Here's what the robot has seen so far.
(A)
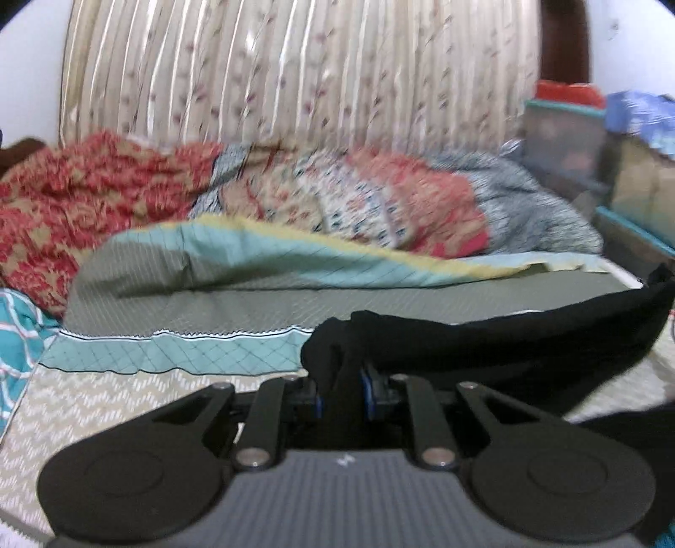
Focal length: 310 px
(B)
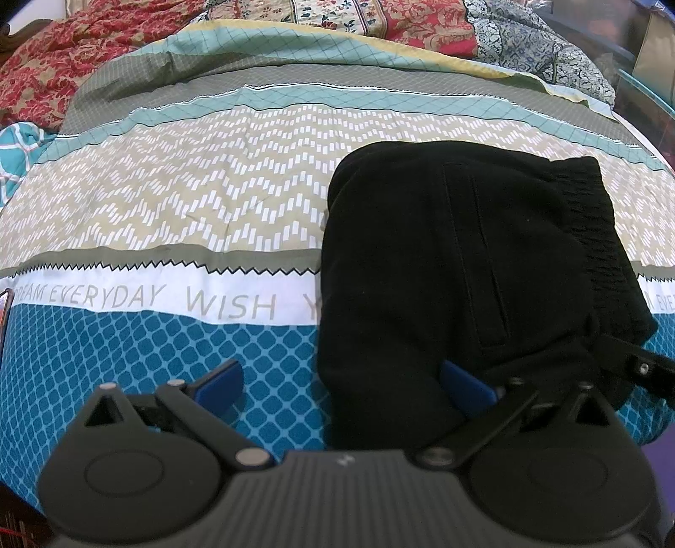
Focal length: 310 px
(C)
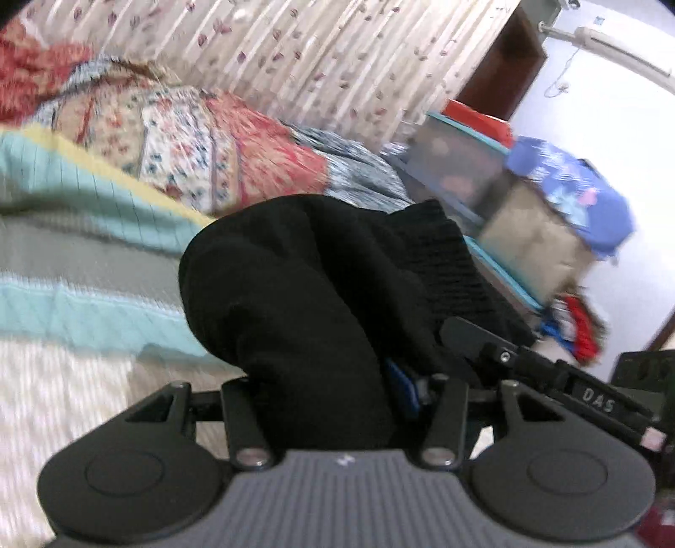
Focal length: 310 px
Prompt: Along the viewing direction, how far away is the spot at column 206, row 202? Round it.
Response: 45 cm

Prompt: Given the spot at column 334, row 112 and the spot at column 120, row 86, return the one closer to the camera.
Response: the spot at column 120, row 86

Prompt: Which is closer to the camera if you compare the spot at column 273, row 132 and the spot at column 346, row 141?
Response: the spot at column 273, row 132

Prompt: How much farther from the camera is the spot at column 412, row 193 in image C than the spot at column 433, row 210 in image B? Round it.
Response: 102 cm

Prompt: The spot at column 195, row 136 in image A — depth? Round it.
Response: 95 cm

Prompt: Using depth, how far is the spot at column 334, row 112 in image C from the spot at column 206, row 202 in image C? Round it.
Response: 92 cm

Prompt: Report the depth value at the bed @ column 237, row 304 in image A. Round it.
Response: 53 cm

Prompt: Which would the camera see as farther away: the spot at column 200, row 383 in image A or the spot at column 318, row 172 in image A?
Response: the spot at column 318, row 172 in image A

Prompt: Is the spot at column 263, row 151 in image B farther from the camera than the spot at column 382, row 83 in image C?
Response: no

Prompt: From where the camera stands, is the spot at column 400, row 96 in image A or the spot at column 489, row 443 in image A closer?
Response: the spot at column 489, row 443 in image A

